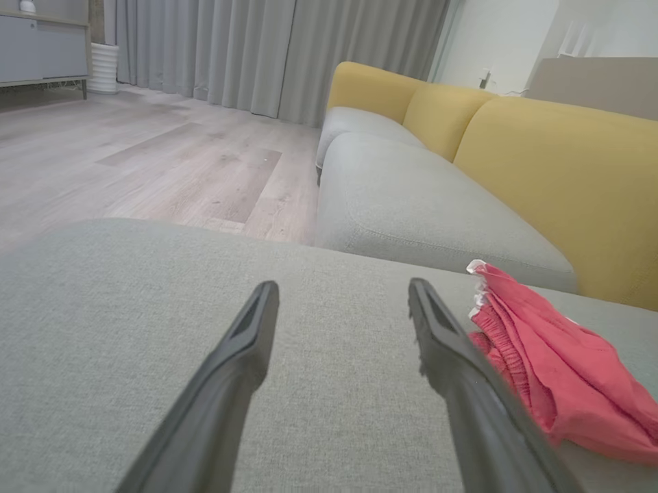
The distance from the camera to the surface at (x=630, y=103) is 1069 mm.
In camera coordinates, the yellow backrest near (x=622, y=192) has a depth of 700 mm.
From where the picture was taken, the surface at (x=0, y=231) is about 927 mm away.
The depth of the surface at (x=351, y=163) is 1053 mm.
The surface at (x=399, y=165) appears at a camera distance of 1066 mm.
Measured from the camera, the surface at (x=123, y=176) is 1435 mm away.
